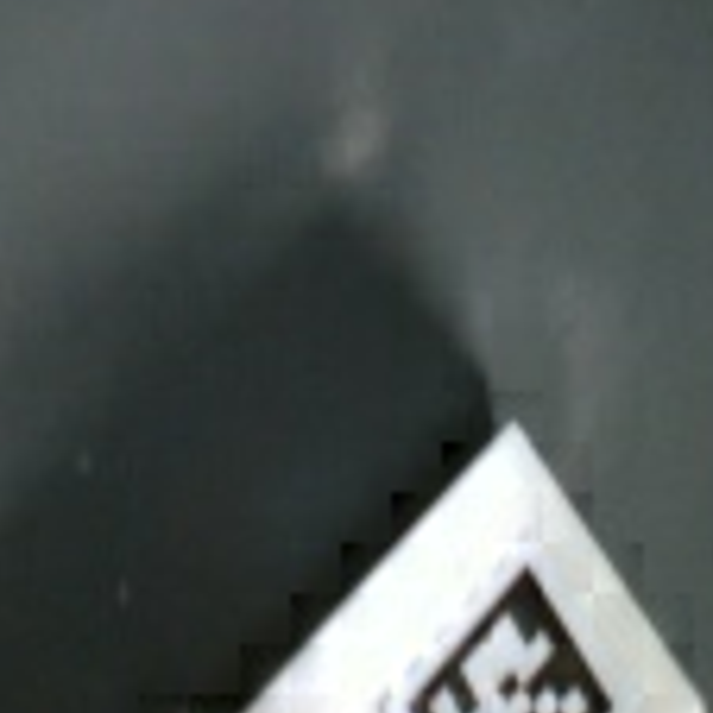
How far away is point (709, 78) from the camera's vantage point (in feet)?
0.518

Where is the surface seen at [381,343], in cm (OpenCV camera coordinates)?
(0.4, -0.1, 14.3)

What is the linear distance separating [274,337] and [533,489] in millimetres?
38

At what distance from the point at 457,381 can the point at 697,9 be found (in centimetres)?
5.1

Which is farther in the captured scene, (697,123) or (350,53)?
(697,123)

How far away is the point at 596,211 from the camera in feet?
0.507

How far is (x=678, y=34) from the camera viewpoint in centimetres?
15.3

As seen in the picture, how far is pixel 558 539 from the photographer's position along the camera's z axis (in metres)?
0.135

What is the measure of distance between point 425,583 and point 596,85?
0.164 feet

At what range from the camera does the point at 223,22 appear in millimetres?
123

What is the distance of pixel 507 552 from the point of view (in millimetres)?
137

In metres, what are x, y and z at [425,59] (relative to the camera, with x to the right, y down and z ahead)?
(0.009, -0.023, 0.135)

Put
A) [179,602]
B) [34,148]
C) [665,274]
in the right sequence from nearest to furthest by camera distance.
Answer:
[34,148]
[179,602]
[665,274]

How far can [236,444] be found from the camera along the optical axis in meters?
0.137

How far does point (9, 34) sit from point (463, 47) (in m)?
0.057

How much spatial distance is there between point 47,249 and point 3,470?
1.6 cm

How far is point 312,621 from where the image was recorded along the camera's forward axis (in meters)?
0.150

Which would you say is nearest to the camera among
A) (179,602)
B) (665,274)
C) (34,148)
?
(34,148)

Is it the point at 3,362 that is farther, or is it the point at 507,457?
the point at 507,457

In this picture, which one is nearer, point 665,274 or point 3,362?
point 3,362

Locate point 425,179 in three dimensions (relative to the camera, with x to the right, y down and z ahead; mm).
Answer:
(10, -14, 140)

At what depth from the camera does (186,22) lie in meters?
0.121
